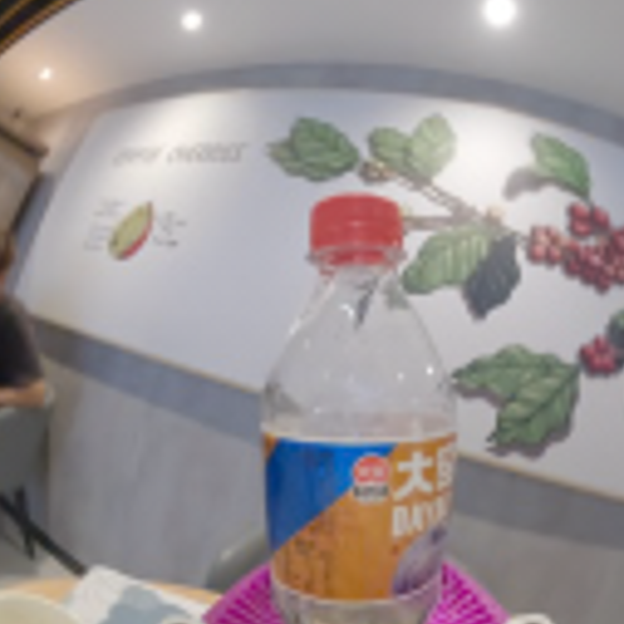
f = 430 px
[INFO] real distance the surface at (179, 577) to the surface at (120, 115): 2.23 metres
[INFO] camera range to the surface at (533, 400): 1.06 metres
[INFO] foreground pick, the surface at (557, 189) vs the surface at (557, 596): The surface at (557, 596)
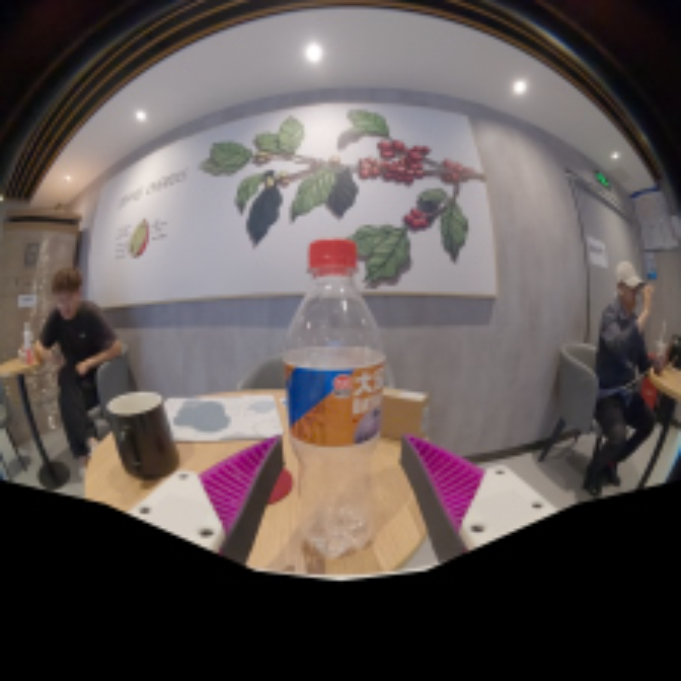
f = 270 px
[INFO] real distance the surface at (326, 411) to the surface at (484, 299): 1.40 metres
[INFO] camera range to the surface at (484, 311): 1.28 metres
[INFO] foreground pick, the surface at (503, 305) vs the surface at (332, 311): The surface at (332, 311)
